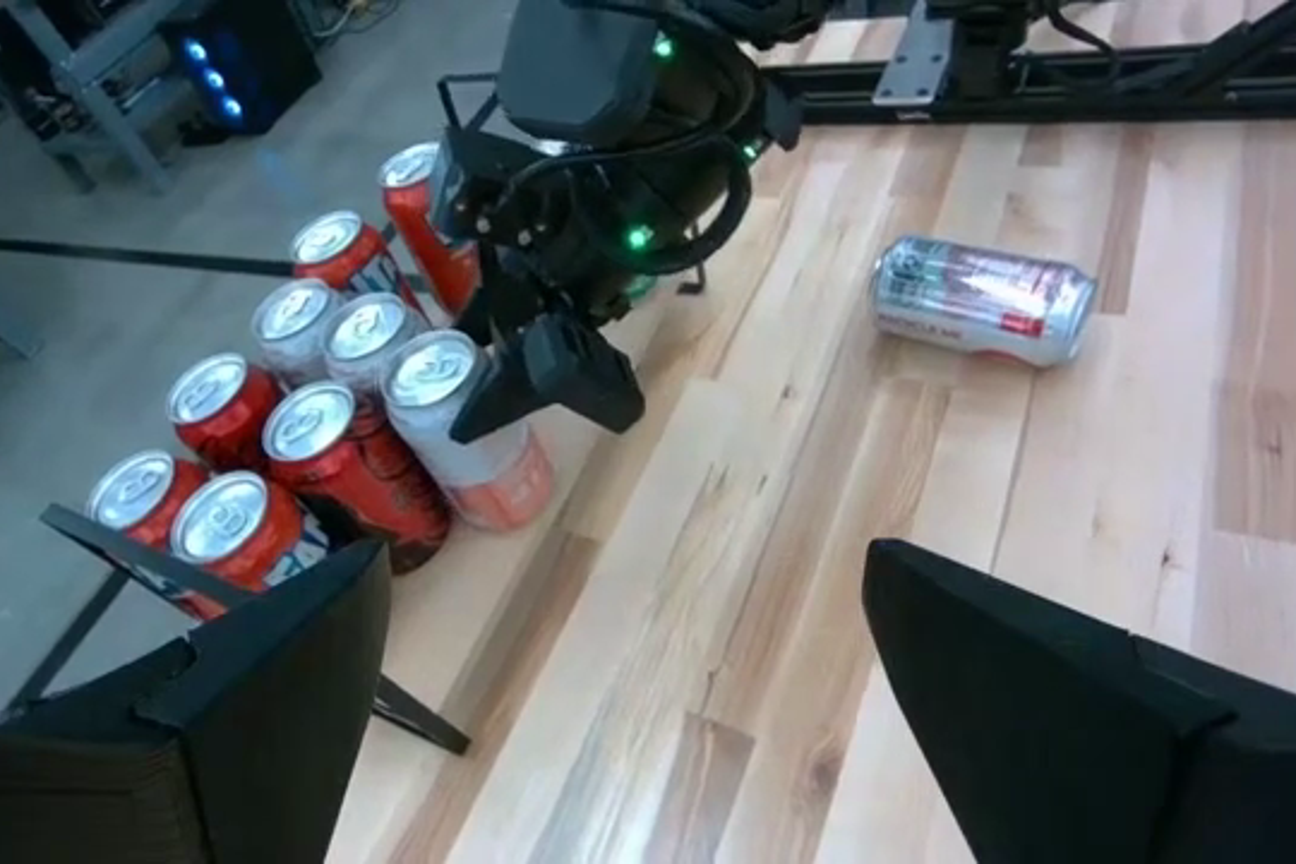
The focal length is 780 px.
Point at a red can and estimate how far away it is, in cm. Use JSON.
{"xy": [226, 394], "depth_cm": 45.2}
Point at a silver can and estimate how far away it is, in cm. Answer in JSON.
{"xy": [978, 301], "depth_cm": 47.8}
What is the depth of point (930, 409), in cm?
50.2
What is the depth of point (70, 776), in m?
0.047
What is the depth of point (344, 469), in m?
0.405
